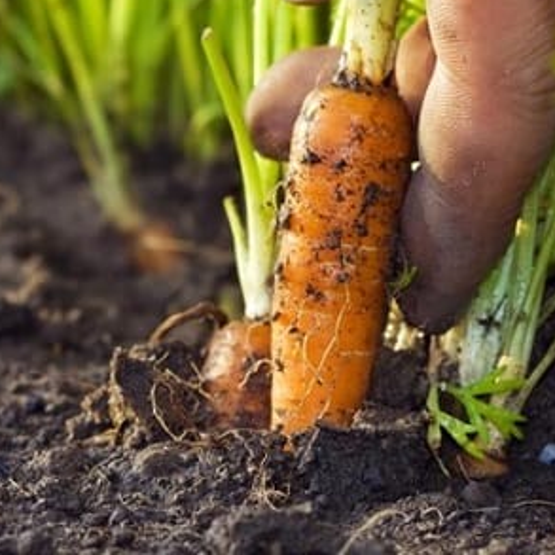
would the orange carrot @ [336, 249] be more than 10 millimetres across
yes

